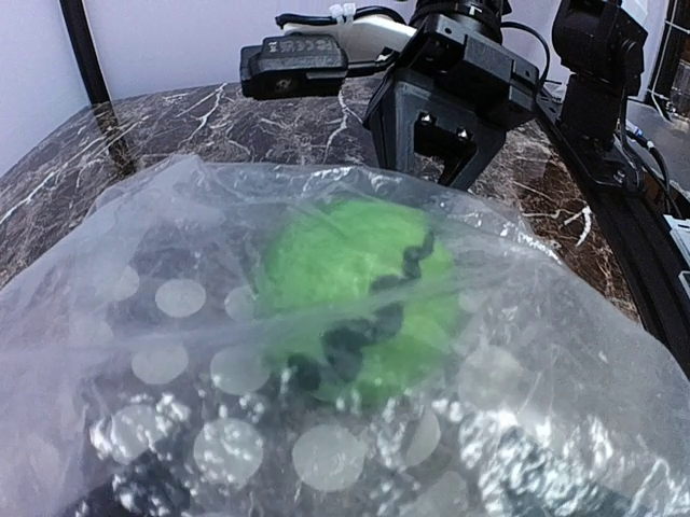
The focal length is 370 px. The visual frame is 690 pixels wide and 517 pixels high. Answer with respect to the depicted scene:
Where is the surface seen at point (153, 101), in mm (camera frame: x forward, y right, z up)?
(468, -270, 234)

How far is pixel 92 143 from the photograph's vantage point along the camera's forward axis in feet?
1.276

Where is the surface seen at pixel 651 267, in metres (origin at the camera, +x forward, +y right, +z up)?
(0.198, 0.227, -0.006)

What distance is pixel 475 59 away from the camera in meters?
0.144

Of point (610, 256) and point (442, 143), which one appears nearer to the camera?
point (442, 143)

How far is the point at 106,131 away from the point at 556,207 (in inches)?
20.53

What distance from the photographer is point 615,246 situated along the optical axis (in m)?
0.215

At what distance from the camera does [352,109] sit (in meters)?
0.379

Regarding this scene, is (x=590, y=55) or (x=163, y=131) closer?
(x=590, y=55)

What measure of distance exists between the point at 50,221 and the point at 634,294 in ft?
1.564

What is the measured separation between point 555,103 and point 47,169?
641 millimetres

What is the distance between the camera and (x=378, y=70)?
185 millimetres

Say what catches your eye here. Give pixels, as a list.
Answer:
- green ball [345, 291]

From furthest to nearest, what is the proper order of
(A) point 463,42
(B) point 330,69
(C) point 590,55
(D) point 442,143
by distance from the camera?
(C) point 590,55, (D) point 442,143, (B) point 330,69, (A) point 463,42

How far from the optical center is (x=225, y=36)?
49.8cm

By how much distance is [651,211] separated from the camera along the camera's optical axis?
0.241 metres

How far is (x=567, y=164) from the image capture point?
292mm

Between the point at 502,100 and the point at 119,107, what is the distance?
554 mm
